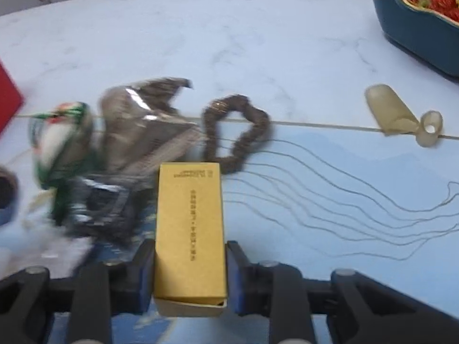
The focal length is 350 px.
Query: To stack the brown hair scrunchie on top of the dark foil packet located at (101, 204), which way across the picture must the brown hair scrunchie be moved, right or left?
Result: left
Query: If the arm slides the brown hair scrunchie to the left in the image, does that move it away from or toward the dark foil packet located at (101, 204)?
Result: toward
Query: Treated as a south-up map, would the dark foil packet located at (101, 204) lie to the south of the brown hair scrunchie?
Result: no
